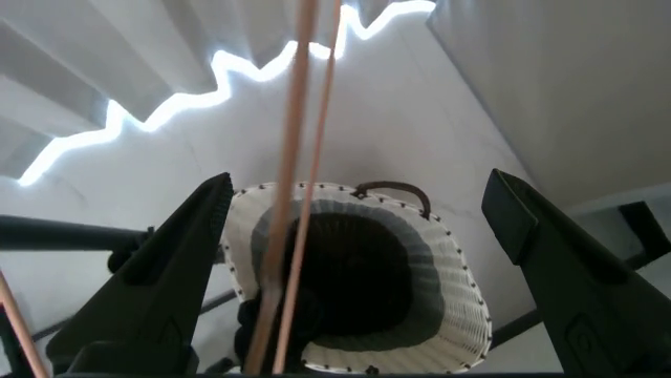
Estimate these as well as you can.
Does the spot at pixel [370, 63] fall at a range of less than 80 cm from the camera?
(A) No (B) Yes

A

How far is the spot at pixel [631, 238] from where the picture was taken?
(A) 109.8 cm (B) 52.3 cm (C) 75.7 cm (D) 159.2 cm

A

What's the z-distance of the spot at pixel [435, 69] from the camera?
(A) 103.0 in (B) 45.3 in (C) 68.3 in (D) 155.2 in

B

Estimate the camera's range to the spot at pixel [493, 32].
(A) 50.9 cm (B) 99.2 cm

B

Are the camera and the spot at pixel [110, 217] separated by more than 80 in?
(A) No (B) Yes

A

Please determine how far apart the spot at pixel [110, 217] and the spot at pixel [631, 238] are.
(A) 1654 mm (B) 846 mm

A

